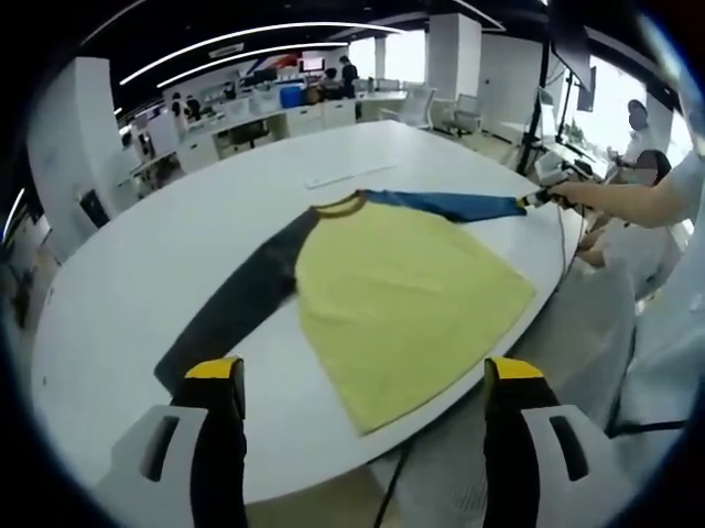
What's the z-distance of point (237, 199) from the camera? -> Roughly 583 millimetres.
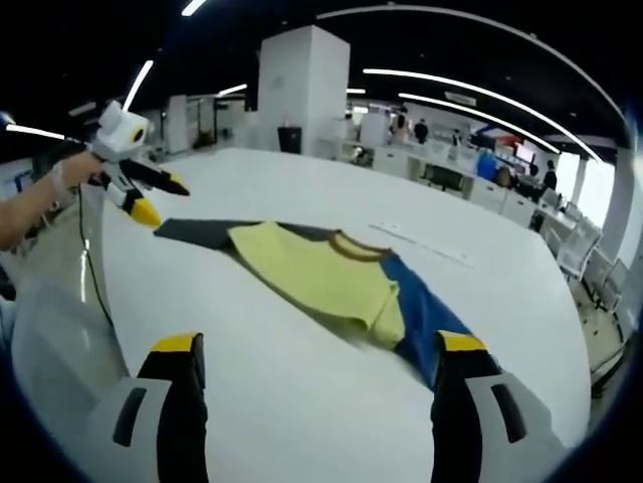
What's the z-distance of point (329, 58) from the camera? -> Roughly 2283 millimetres.
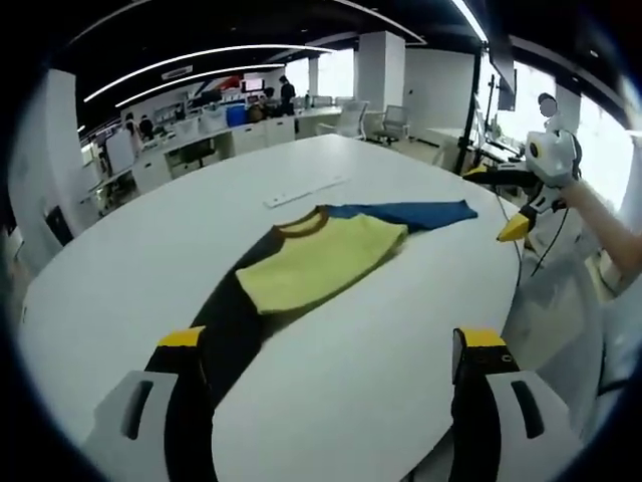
What's the z-distance of point (282, 304) from the camera? -> Roughly 285 millimetres.
